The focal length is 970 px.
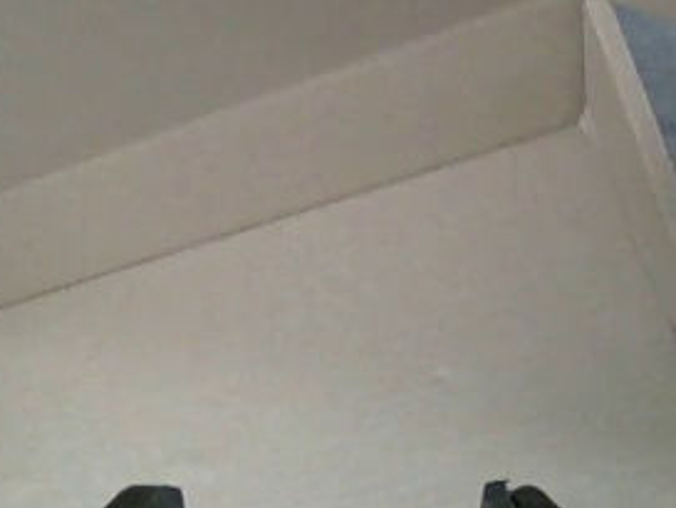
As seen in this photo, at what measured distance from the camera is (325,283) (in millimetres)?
284

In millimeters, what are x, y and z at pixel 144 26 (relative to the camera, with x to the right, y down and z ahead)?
(-37, -44, 182)

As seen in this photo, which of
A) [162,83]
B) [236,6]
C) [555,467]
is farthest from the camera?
[555,467]

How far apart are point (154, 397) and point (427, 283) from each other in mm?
89

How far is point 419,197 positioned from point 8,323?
144 mm

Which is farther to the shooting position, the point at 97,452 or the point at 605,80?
the point at 97,452

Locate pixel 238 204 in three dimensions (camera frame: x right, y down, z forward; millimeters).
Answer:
(-29, -14, 278)

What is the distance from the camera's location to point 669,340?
0.246 metres

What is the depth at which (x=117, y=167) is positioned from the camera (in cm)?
24.2

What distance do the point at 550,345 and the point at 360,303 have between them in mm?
55

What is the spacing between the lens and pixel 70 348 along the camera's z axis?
30.8 centimetres

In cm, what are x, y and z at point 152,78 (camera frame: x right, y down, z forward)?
(-4.0, -3.7, 20.3)

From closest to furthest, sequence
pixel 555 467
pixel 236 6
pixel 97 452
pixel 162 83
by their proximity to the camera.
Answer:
1. pixel 236 6
2. pixel 162 83
3. pixel 555 467
4. pixel 97 452

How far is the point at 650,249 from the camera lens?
0.241m

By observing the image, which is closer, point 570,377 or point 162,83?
point 162,83

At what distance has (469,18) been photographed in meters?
0.206

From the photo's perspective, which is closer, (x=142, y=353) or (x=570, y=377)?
(x=570, y=377)

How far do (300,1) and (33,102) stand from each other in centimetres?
6.2

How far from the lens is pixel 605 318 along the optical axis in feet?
0.828

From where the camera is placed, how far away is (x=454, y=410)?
0.851 ft

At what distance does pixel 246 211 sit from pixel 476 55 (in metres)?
0.092

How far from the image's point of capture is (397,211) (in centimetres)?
28.2
